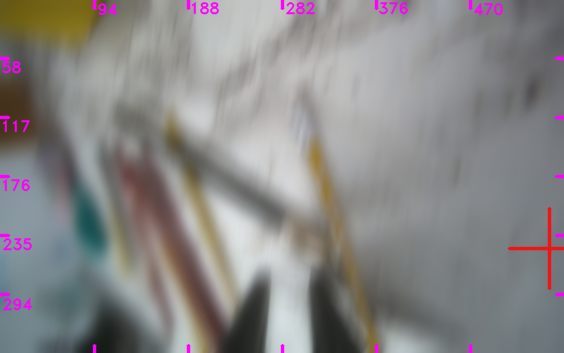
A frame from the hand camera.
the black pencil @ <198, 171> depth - 0.120 metres
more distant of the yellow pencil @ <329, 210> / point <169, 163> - point <169, 163>
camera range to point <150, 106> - 0.147 metres
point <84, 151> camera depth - 0.267 metres
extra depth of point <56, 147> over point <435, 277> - 0.217 metres
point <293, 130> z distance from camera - 0.088 metres
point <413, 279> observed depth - 0.076 metres
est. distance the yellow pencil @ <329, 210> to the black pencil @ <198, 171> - 0.081 metres
